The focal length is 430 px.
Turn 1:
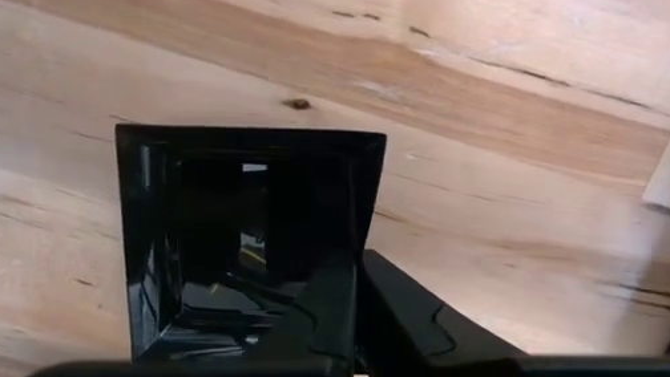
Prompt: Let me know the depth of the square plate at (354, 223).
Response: 116 mm

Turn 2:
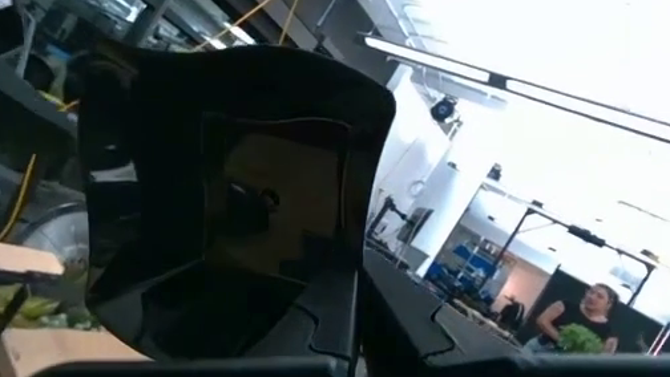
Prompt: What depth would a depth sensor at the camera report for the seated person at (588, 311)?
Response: 3282 mm

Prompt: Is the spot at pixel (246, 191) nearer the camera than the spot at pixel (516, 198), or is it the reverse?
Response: The spot at pixel (246, 191)

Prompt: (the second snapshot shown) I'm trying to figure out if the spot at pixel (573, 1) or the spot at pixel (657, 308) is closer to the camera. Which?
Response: The spot at pixel (573, 1)

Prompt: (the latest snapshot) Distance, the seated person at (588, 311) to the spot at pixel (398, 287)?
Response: 3827 mm

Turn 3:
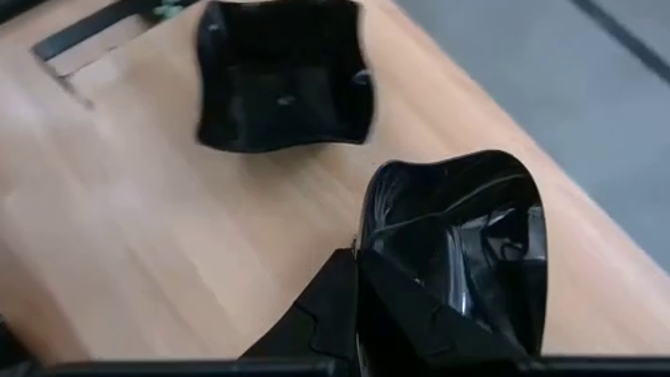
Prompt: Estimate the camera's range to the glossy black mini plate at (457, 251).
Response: 131 mm

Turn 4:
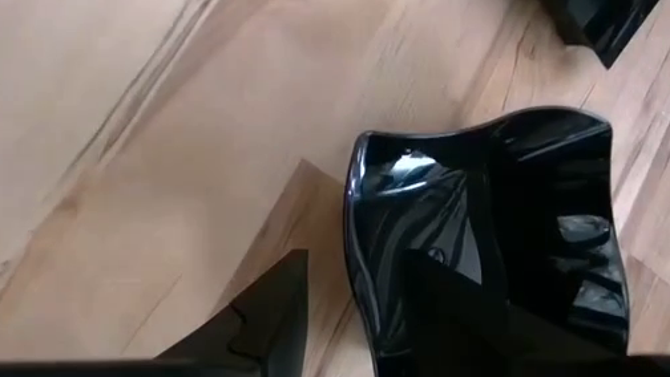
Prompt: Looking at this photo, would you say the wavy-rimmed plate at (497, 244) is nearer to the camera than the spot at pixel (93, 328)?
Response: Nope

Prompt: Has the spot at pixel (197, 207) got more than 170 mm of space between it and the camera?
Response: Nope

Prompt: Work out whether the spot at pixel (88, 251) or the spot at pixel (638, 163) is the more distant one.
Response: The spot at pixel (638, 163)

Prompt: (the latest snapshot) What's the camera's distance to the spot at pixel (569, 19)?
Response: 154 mm

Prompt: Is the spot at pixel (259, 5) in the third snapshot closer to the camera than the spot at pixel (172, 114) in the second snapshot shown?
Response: Nope

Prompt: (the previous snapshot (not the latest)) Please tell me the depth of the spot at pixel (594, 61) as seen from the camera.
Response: 1349 mm

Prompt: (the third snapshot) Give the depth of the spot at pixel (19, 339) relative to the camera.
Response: 325 mm

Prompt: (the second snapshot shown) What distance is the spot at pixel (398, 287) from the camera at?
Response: 81 mm

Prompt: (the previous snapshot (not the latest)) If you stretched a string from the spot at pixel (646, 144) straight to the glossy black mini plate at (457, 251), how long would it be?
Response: 1434 mm

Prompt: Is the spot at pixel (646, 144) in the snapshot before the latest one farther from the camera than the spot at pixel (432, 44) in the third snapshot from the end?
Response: Nope

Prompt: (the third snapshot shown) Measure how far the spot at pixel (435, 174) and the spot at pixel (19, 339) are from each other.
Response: 362 mm

